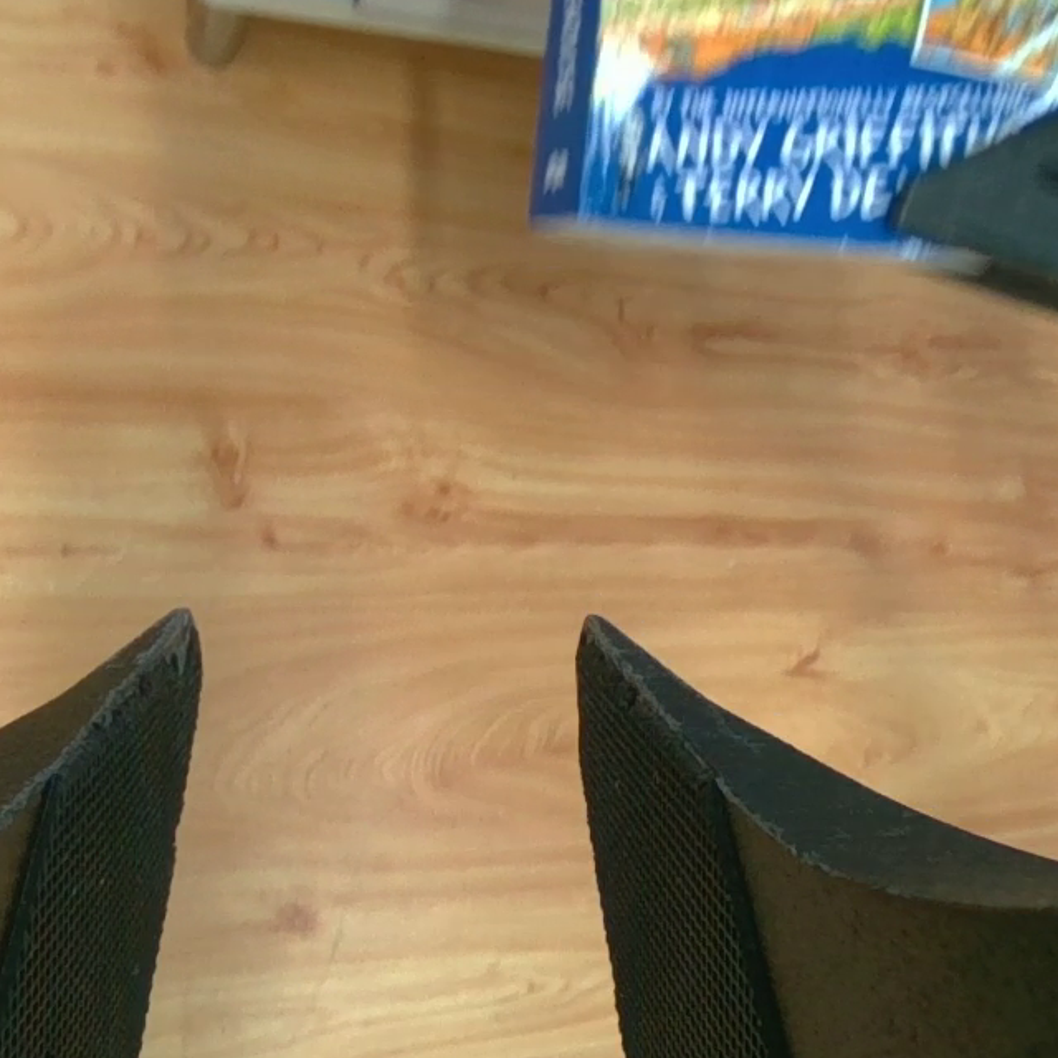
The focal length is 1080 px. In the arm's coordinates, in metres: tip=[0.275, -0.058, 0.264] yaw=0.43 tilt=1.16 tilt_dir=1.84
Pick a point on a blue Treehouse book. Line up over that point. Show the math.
Blue Treehouse book: at (807, 42)
Where the gripper would land: (139, 722)
Gap right in the image ≈ 0.126 m
Gap up in the image ≈ 0.162 m
Image right, in the arm's axes = (cos(yaw), sin(yaw)) = (cos(0.43), sin(0.43)) = (0.909, 0.417)
Image up, in the arm's axes = (-sin(yaw), cos(yaw)) = (-0.417, 0.909)
Move = gap right · image right + gap up · image up = 0.126 · (0.909, 0.417) + 0.162 · (-0.417, 0.909) = (0.047, 0.200) m
Target = tip + move = (0.275, -0.058) + (0.047, 0.200) = (0.322, 0.142) m
Length of the move = √(0.047² + 0.200²) = 0.205 m
Already lined up (within 0.02 m)? 0.205 ≥ 0.02, so no
